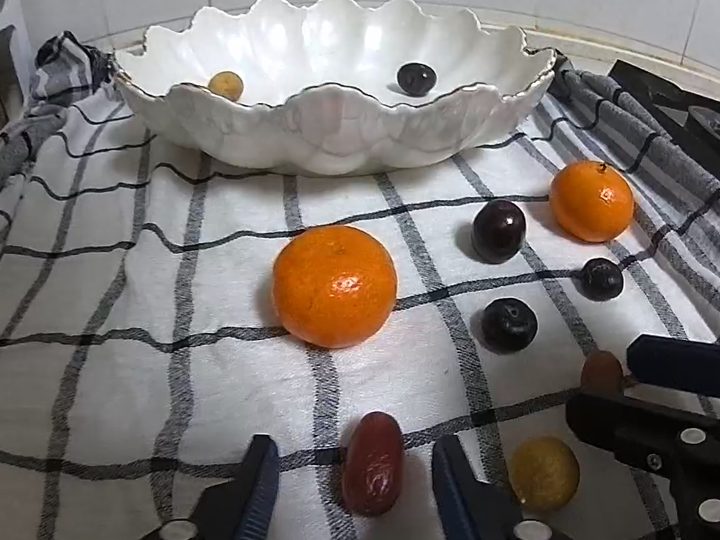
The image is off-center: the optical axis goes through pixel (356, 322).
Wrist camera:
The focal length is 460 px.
Please state where the red date is relative to the camera as three numbers (x, y, z) in mm, using axes x forward, y left, z up. (122, -5, -40)
